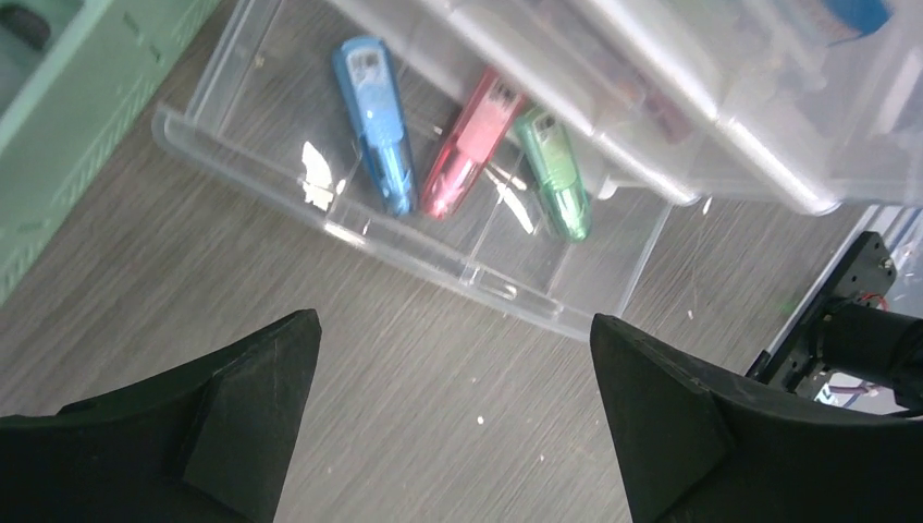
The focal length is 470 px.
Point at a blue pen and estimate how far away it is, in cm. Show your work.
Position in the image: (376, 120)
Endpoints: (354, 37), (405, 214)
Span in pixels = sqrt((405 - 354)^2 + (214 - 37)^2) = 184 px
Physical span ≈ 8.8 cm
Depth = focal length * physical span / span in pixels = 470 * 8.8 / 184 = 22.5 cm
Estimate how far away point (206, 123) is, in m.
0.215
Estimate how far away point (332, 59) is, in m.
0.229
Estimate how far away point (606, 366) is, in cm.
13.3
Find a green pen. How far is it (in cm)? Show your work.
Position in the image: (555, 174)
Endpoints: (532, 110), (581, 240)
Span in pixels = sqrt((581 - 532)^2 + (240 - 110)^2) = 139 px
Physical span ≈ 8.4 cm
Depth = focal length * physical span / span in pixels = 470 * 8.4 / 139 = 28.4 cm
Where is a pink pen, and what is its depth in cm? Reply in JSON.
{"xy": [468, 147], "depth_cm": 24.3}
